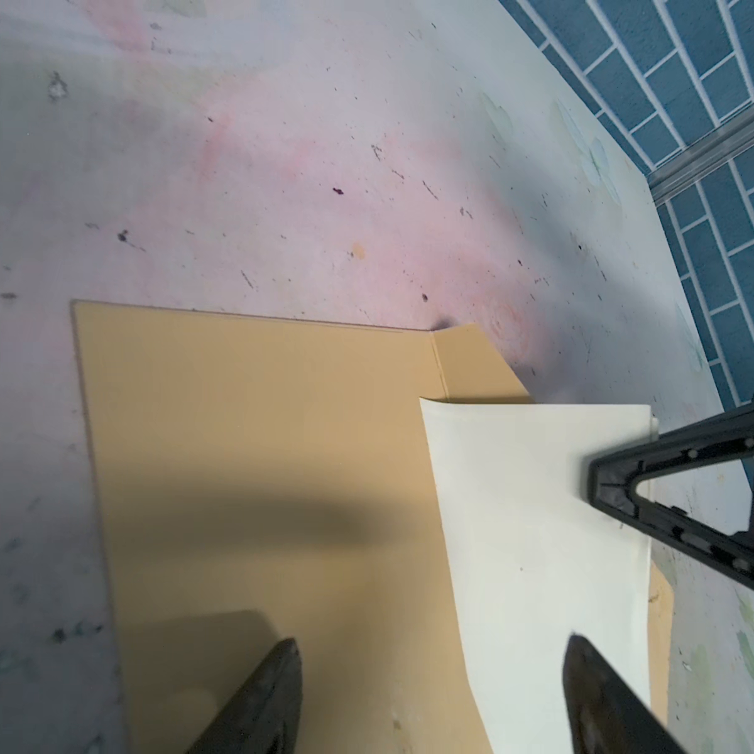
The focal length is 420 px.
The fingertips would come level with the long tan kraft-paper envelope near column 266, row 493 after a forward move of 2.6 centimetres.
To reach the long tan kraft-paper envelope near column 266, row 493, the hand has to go left.
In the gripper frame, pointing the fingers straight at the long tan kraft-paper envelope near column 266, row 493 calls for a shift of 4.0 centimetres left and 2.2 centimetres up.
